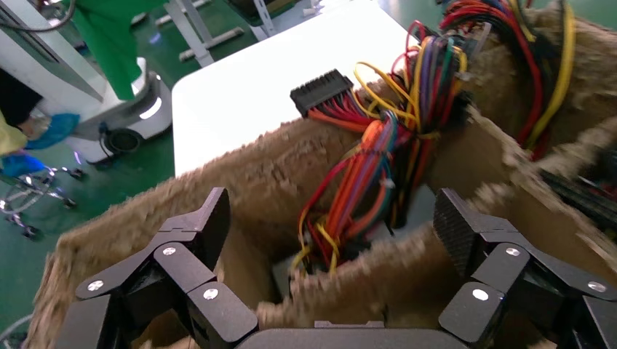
- Which has the larger distance to the camera, the power supply near (355, 183) or point (111, 77)? Format: JSON
- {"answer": "point (111, 77)"}
- i need the depth for point (361, 120)
(Unit: mm) Format: JSON
- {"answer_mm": 219}
- quick check: point (46, 312) or point (43, 86) closer to cam? Format: JSON
- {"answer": "point (46, 312)"}
- Of point (458, 179) and point (85, 171), which sits deeper in the scene? Format: JSON
- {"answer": "point (85, 171)"}
- Estimate how far from the lens point (527, 48) is. (Unit: mm) Format: JSON
- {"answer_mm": 215}
